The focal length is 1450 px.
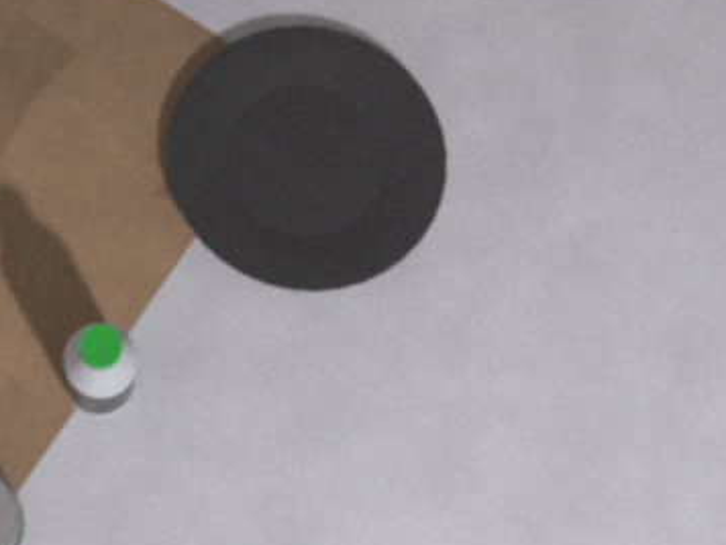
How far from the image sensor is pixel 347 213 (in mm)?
1188

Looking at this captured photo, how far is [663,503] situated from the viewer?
1.17 m

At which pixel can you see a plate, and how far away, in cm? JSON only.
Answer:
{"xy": [306, 158], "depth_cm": 119.5}

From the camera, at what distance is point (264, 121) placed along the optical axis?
1.20 m

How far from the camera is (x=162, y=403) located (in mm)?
1124

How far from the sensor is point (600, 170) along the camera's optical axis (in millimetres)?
1242

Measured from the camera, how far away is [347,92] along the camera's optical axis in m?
1.22

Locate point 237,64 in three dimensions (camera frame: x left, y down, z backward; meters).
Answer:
(0.104, -0.173, -1.199)

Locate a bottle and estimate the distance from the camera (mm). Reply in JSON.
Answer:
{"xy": [100, 370], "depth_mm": 996}

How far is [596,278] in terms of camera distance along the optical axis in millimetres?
1215

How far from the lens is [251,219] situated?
117.1 cm

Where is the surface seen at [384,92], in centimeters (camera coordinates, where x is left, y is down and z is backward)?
(-1.7, -14.9, -121.6)
